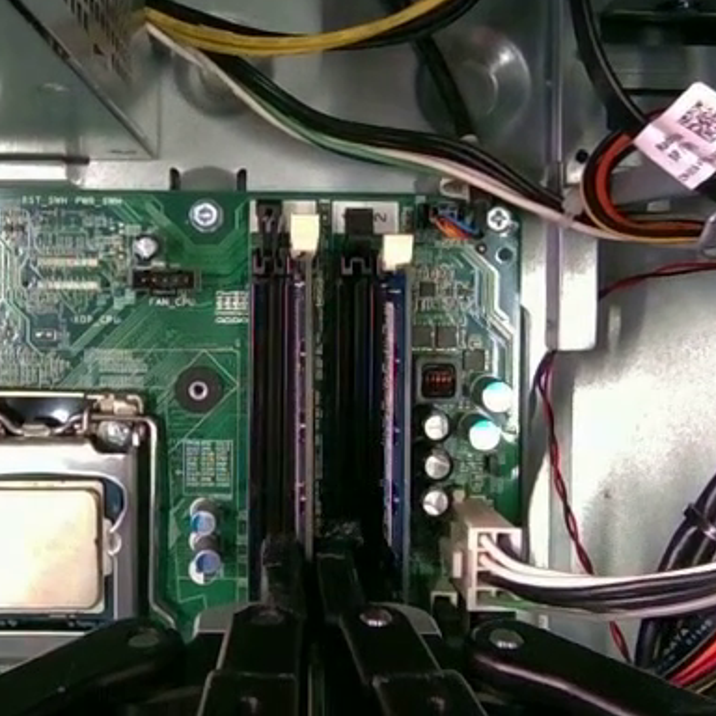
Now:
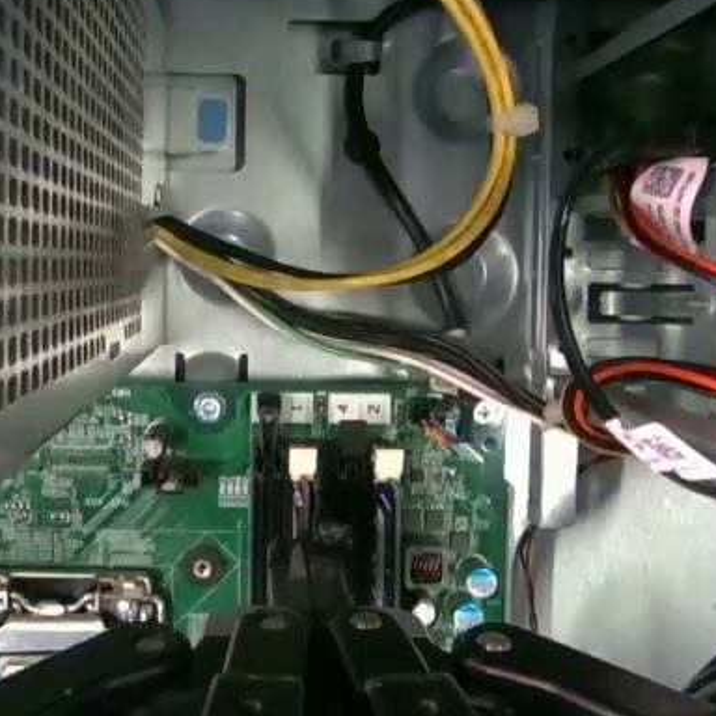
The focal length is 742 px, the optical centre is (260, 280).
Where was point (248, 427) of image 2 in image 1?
[247, 237]
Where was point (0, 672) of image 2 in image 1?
out of view
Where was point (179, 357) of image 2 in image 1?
[174, 172]
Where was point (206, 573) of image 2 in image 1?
[202, 395]
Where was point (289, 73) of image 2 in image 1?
out of view
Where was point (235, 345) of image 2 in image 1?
[234, 161]
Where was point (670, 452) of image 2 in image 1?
[712, 126]
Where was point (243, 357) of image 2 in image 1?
[241, 172]
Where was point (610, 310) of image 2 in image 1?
hidden
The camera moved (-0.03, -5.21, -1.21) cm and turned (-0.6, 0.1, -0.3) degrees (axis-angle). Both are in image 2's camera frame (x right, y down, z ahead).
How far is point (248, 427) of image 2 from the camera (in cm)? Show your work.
Match in image 1: (247, 237)
Lens distortion: small
Corrected for the turn = (247, 237) rotated by (0.6, -0.1, 0.3) degrees = (246, 229)
Parallax in y = 229 - 427 = -198 px
Pixels from centre = 229 - 280 = -51 px
Depth = (focal length · move down - pixels from centre · move ahead) / parallax = (742 · (-5.21) - (-51) · (-1.21)) / (-198) = (-3865.82 - 61.71) / (-198) = -3927.53 / (-198) = 19.8 cm
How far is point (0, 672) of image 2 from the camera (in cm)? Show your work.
Match in image 1: out of view, so can't triangulate
Depth ≈ 19.3 cm
